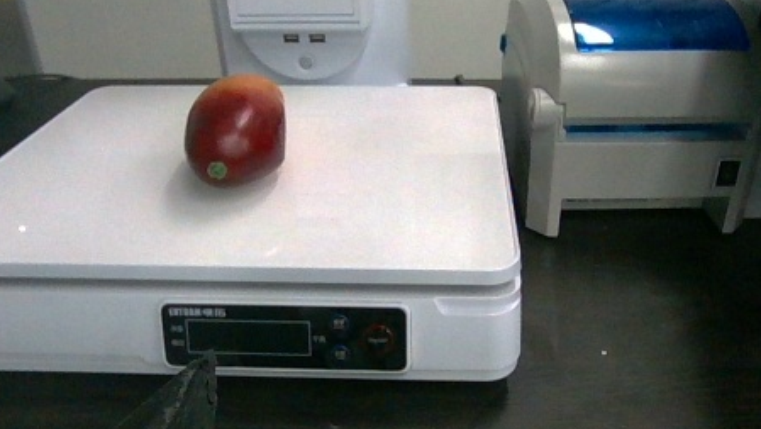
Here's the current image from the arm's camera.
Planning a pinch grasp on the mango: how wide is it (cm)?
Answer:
Approx. 5.9 cm
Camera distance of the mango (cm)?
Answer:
Approx. 40.1 cm
